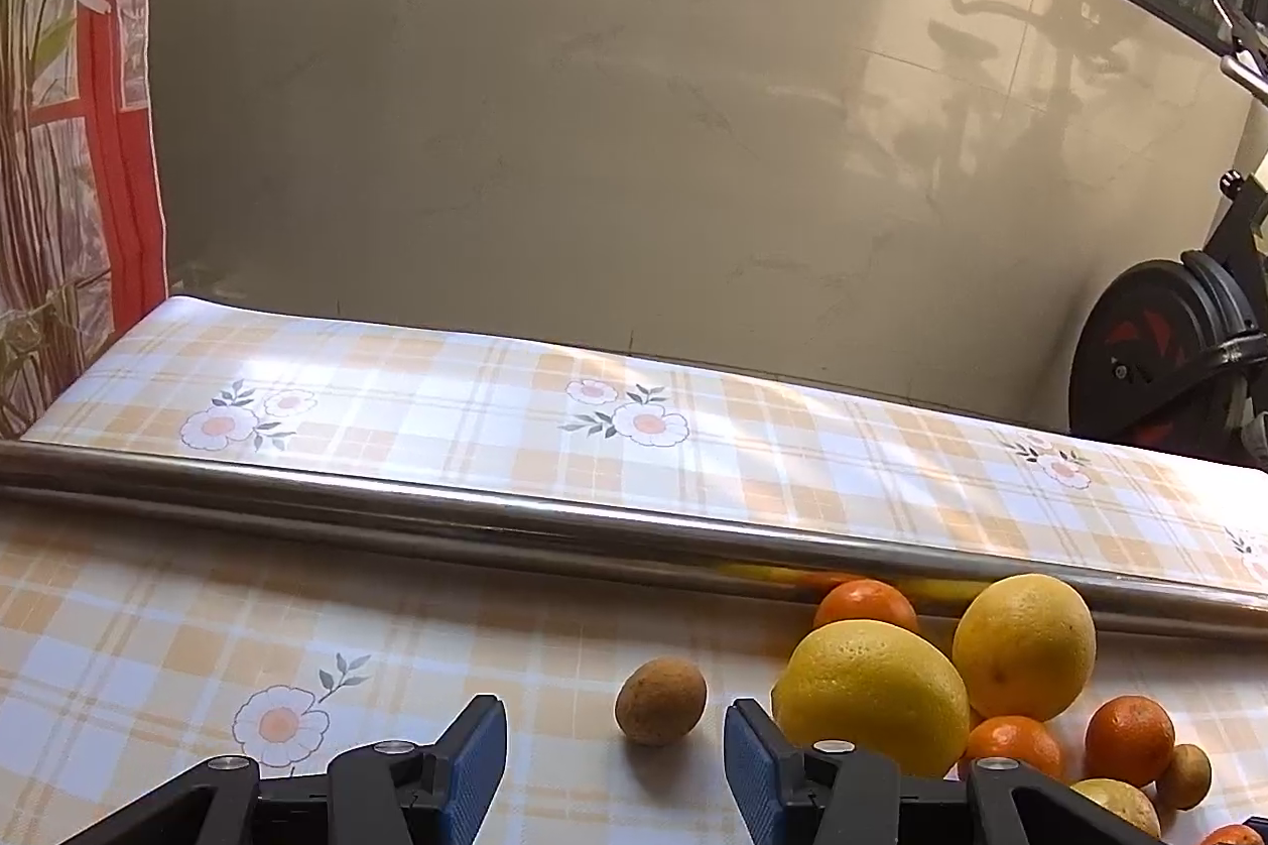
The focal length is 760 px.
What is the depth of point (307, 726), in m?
0.220
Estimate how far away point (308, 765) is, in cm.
21.0
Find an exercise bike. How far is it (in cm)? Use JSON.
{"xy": [1168, 347], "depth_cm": 101.4}
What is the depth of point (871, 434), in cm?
41.0
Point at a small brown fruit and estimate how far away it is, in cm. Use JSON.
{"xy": [659, 702], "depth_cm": 22.4}
